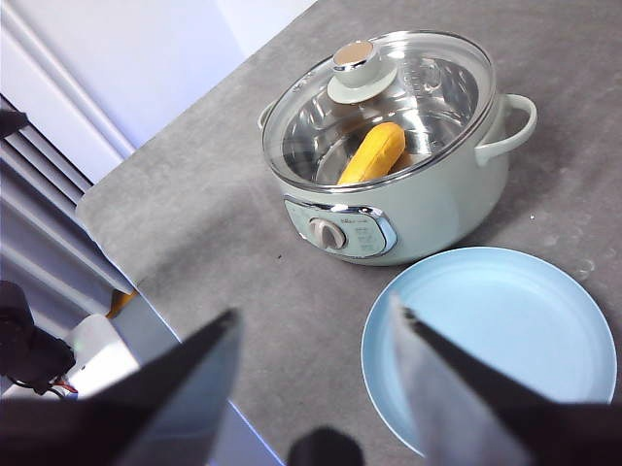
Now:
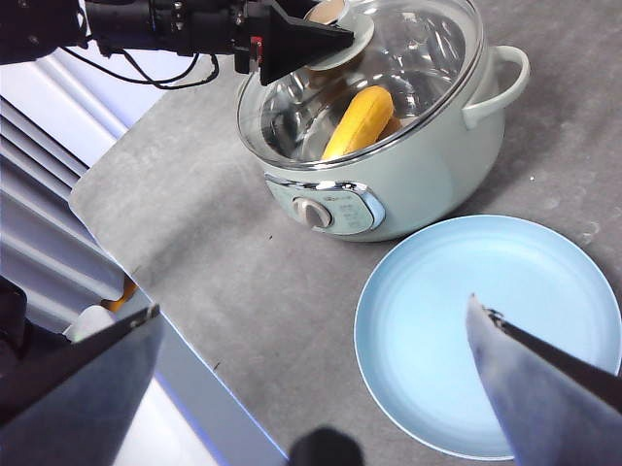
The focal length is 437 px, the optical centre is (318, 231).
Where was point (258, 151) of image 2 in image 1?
[279, 171]
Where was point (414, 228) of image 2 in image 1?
[421, 255]
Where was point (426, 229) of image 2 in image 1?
[433, 257]
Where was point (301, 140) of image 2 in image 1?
[317, 164]
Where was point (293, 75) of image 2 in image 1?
[315, 103]
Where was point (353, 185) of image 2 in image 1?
[369, 210]
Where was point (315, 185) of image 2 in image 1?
[330, 208]
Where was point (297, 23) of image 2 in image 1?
moved
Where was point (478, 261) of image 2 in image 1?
[481, 290]
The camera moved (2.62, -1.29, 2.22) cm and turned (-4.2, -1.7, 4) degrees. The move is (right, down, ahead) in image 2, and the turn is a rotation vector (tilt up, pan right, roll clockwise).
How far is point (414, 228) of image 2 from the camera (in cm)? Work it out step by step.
Match in image 1: (421, 255)
Lens distortion: small
Corrected for the turn = (421, 255) rotated by (4.2, 1.7, -4) degrees = (435, 215)
Shift in x = 435 − 414 = 21 px
Pixels from centre = 435 − 318 = 117 px
Depth = (focal length × move right − pixels from centre × move ahead) ÷ shift = (437 × 2.62 − 117 × 2.22) ÷ 21 = (1144.94 − 259.74) ÷ 21 = 885.2 ÷ 21 = 42.2 cm
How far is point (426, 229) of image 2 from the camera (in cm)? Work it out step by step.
Match in image 1: (433, 257)
Lens distortion: small
Corrected for the turn = (433, 257) rotated by (4.2, 1.7, -4) degrees = (447, 216)
Shift in x = 447 − 426 = 21 px
Pixels from centre = 447 − 318 = 129 px
Depth = (focal length × move right − pixels from centre × move ahead) ÷ shift = (437 × 2.62 − 129 × 2.22) ÷ 21 = (1144.94 − 286.38) ÷ 21 = 858.56 ÷ 21 = 40.9 cm
